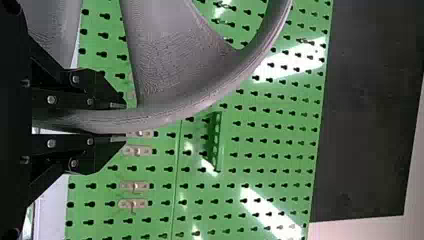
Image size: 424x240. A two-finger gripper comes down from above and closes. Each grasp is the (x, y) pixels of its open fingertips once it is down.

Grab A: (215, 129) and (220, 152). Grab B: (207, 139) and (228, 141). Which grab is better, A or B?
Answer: B

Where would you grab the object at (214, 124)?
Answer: [[206, 148], [229, 128]]

